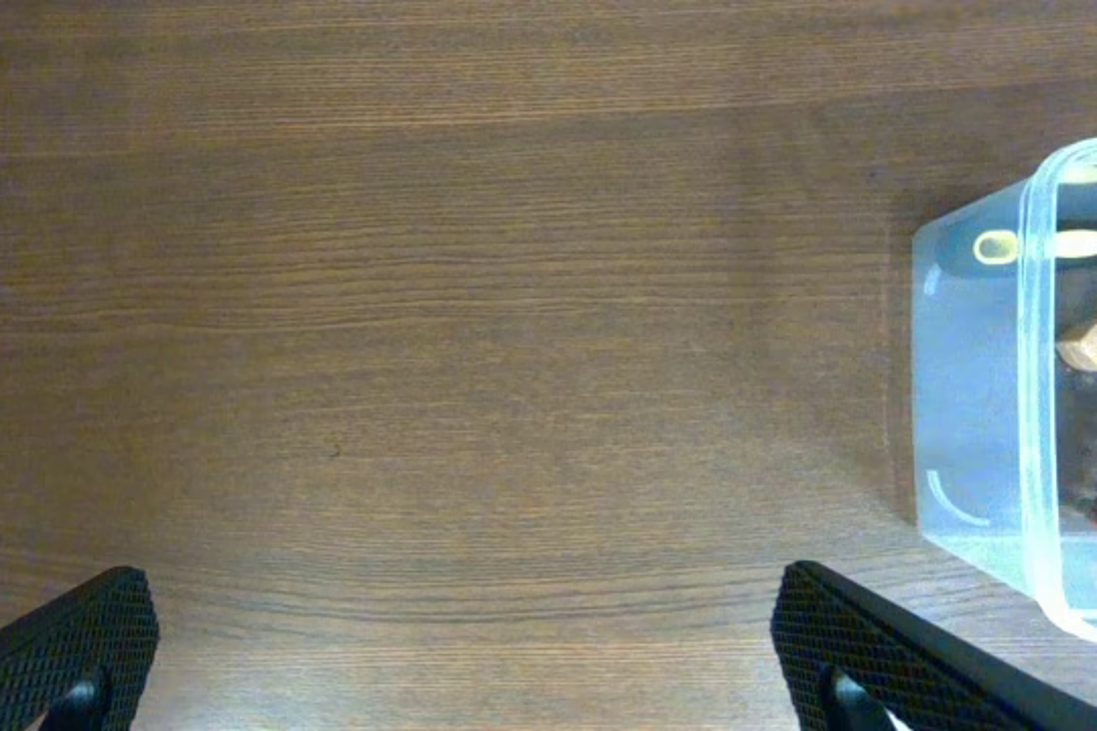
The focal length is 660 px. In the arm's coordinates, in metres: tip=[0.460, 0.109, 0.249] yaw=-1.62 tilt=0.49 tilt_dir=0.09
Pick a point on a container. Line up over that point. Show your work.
Container: pixel (1016, 256)
Where the gripper would land: (504, 444)
Offset right in the picture ~ 0.194 m
Offset up in the picture ~ 0.081 m
Picture right, in the arm's axes = (cos(yaw), sin(yaw)) = (cos(-1.62), sin(-1.62)) = (-0.049, -0.999)
Picture up, in the arm's axes = (-sin(yaw), cos(yaw)) = (0.999, -0.049)
Move = offset right * picture right + offset up * picture up = 0.194 * (-0.049, -0.999) + 0.081 * (0.999, -0.049) = (0.071, -0.198) m
New position = tip + move = (0.460, 0.109) + (0.071, -0.198) = (0.531, -0.089) m
Distance to move = sqrt(0.071**2 + (-0.198)**2) = 0.210 m
Lined up already (within 0.02 m)? 0.210 >= 0.02, so no
